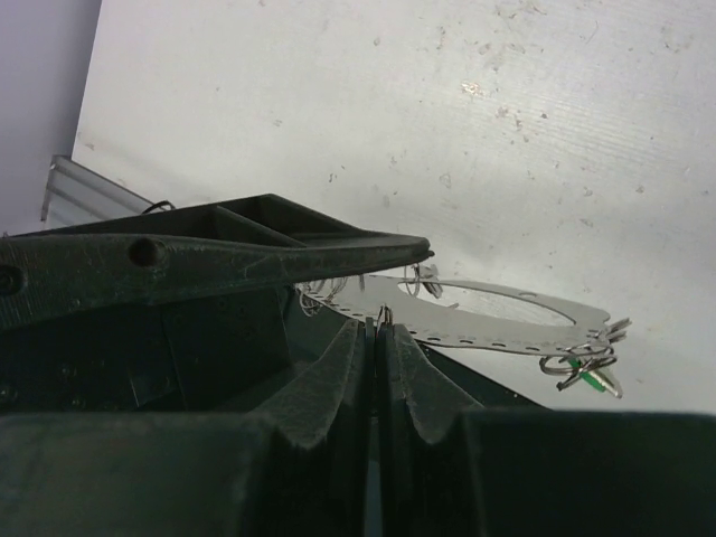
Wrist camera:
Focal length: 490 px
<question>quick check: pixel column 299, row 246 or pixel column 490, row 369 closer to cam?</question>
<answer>Pixel column 299, row 246.</answer>
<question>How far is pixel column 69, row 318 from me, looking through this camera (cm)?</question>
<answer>14.4 cm.</answer>
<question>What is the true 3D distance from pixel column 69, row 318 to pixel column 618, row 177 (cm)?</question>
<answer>37.0 cm.</answer>
